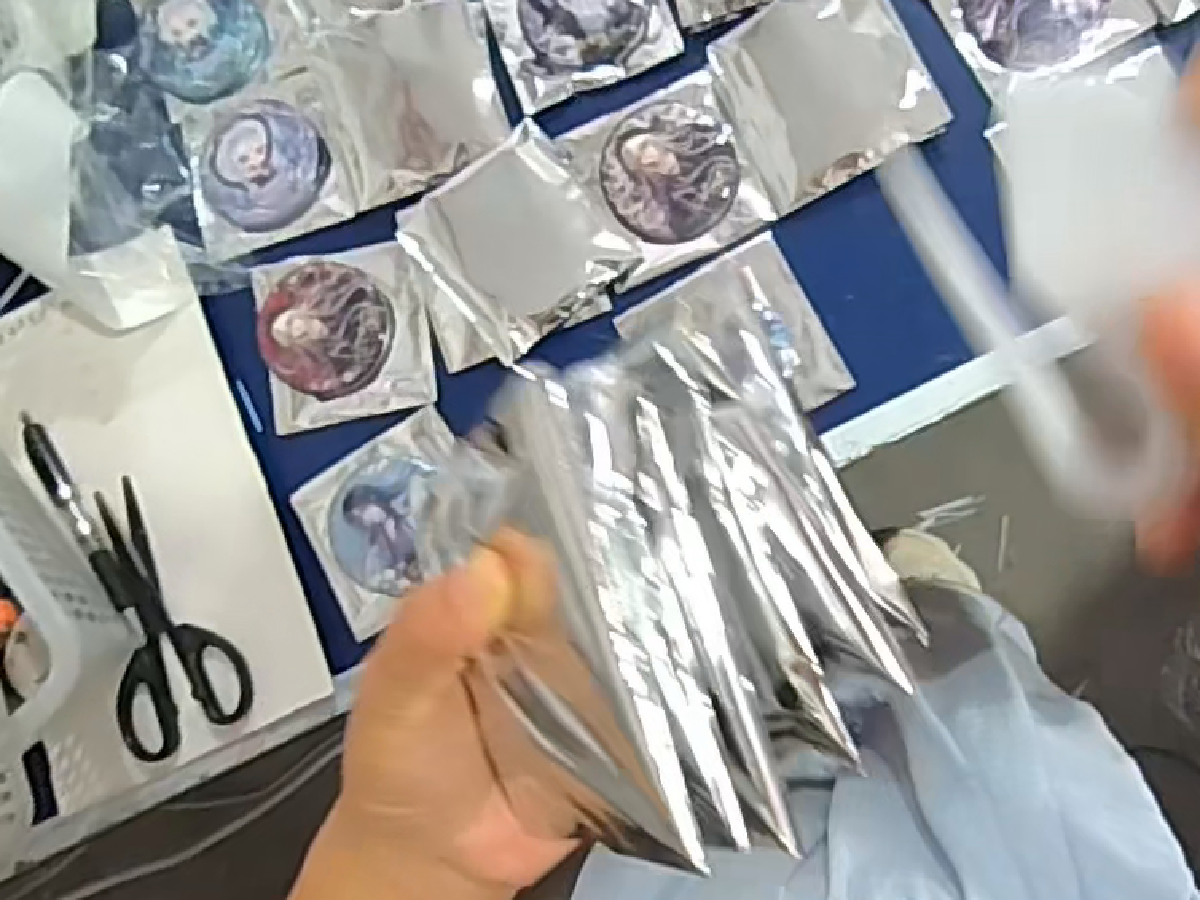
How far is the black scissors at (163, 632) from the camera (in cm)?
53.1
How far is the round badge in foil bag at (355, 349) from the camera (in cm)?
53.9
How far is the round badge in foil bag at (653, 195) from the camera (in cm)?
52.0
